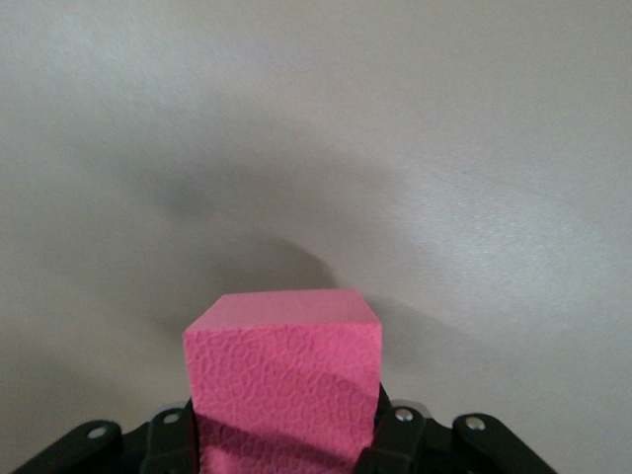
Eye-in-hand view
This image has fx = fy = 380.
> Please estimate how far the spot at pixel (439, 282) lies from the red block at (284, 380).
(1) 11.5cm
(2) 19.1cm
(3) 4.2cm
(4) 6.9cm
(1) 11.5cm
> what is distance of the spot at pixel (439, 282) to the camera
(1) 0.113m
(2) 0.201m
(2) 0.201m
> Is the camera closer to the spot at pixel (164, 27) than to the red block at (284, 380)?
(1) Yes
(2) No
(2) No
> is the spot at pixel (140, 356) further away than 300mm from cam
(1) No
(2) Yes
(1) No
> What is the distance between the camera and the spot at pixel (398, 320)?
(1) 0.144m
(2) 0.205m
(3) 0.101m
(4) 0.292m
(2) 0.205m
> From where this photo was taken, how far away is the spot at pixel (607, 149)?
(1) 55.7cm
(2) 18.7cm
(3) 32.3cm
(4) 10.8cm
(2) 18.7cm
